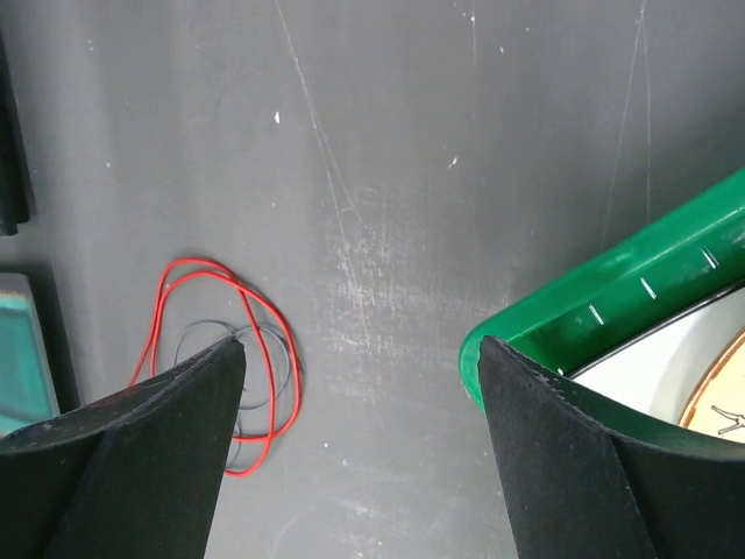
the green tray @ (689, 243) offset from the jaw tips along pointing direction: 2.0 centimetres
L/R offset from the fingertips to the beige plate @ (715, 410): Right by 13.2 centimetres
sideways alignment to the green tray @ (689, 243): Right by 10.3 centimetres
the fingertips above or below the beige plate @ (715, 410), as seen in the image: Above
